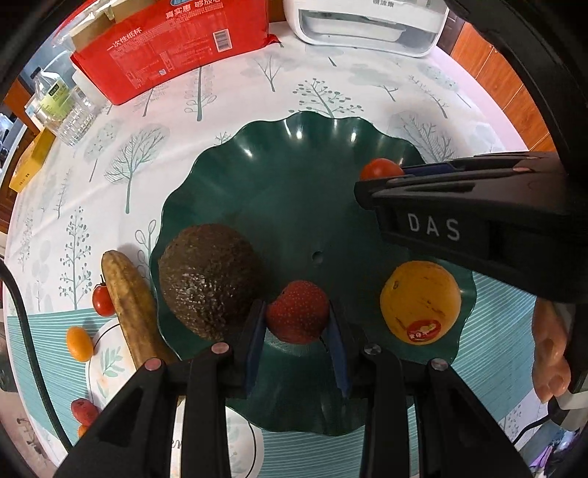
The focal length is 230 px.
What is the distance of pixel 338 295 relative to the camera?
0.491 ft

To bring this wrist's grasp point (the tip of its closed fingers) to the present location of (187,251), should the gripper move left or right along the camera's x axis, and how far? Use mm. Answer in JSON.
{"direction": "left", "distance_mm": 55}

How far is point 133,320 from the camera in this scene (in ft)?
0.407

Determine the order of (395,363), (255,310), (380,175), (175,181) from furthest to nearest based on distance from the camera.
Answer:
1. (175,181)
2. (380,175)
3. (255,310)
4. (395,363)

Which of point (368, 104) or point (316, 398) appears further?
point (368, 104)

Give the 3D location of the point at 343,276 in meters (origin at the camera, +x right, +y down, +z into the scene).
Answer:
(0.035, 0.019, 0.153)

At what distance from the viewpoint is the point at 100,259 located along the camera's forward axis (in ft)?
0.556

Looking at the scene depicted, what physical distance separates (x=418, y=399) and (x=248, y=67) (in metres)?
0.364

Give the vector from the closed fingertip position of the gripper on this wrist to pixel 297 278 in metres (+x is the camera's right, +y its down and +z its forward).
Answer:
(0.004, -0.015, 0.023)

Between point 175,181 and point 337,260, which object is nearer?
point 337,260

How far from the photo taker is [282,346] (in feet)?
0.468

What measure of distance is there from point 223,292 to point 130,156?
223 mm

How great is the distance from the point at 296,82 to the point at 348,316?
256 mm

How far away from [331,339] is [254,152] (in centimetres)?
14.6

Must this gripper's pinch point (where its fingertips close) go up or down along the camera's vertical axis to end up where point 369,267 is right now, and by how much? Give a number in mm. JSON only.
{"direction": "up", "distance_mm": 22}

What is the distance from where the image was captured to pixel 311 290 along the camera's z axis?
4.30 inches

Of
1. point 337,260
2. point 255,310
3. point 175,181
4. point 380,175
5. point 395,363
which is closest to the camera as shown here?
point 395,363

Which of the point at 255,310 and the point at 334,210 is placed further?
the point at 334,210

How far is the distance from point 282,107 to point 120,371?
1.014 feet

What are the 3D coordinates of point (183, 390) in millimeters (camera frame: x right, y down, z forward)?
(-40, 53, 65)

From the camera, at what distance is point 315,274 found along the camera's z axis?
0.504 feet

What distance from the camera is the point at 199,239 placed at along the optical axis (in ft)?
0.365

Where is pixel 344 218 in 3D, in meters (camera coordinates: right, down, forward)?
(0.038, -0.023, 0.162)

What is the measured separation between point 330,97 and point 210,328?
0.813 feet

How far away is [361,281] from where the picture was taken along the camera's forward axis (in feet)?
0.496

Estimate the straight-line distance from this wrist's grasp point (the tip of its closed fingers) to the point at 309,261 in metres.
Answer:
0.038

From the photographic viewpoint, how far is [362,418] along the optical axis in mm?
111
